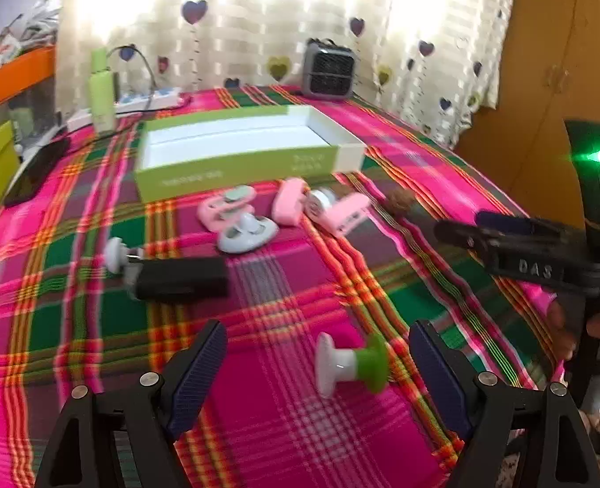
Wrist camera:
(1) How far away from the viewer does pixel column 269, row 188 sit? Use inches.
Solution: 10.2 in
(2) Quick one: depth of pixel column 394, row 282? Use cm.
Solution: 19.1 cm
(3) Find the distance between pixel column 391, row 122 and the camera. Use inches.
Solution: 19.6 in
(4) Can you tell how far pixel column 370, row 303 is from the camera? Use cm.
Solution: 17.6 cm
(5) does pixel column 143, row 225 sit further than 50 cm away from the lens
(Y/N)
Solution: N
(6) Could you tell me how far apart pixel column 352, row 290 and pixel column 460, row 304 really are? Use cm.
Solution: 8.9 cm
